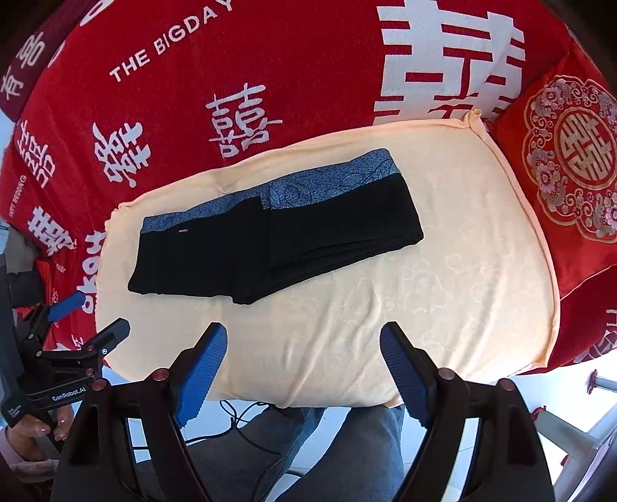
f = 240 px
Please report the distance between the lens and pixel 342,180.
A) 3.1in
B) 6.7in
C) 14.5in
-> C) 14.5in
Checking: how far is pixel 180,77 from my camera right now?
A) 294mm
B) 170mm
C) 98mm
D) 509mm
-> A) 294mm
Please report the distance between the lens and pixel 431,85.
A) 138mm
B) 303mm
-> B) 303mm
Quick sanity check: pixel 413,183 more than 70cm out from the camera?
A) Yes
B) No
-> B) No
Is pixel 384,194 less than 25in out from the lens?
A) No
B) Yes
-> B) Yes
